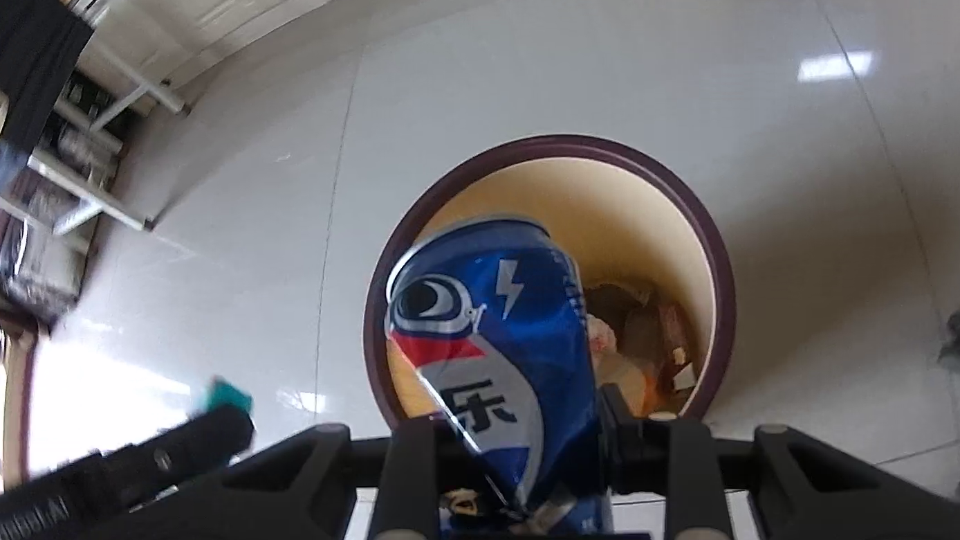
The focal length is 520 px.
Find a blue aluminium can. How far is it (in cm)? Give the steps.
Position in the image: (484, 301)
Edge pixels: (471, 219), (512, 509)
Span in pixels = sqrt((512 - 471)^2 + (509 - 219)^2) = 293 px
True span: about 6.0 cm
Depth = focal length * true span / span in pixels = 520 * 6.0 / 293 = 10.6 cm
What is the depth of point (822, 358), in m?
0.481
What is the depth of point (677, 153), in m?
0.606
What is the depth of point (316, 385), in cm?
64.7
